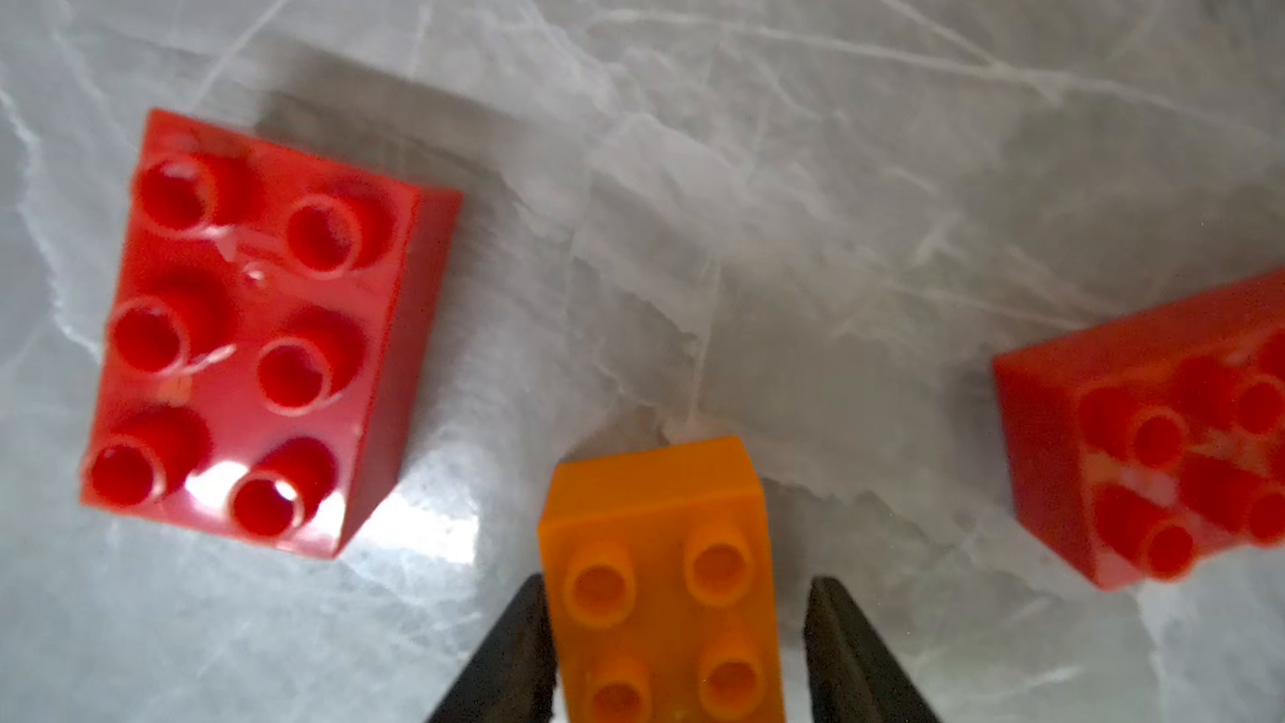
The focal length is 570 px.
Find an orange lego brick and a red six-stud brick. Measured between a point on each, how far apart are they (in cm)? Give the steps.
Orange lego brick: at (666, 614), depth ~ 7.9 cm
Red six-stud brick: at (254, 332), depth ~ 7.1 cm
Offset across the image ~ 6.3 cm
Depth offset = 7.9 - 7.1 = 0.8 cm
Straight-line distance = sqrt(offset across the image**2 + depth offset**2) = sqrt(6.3**2 + 0.8**2) = 6.4 cm
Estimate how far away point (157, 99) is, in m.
0.084
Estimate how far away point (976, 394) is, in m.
0.102
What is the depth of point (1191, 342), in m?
0.087
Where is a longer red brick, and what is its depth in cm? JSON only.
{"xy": [1243, 431], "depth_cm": 8.1}
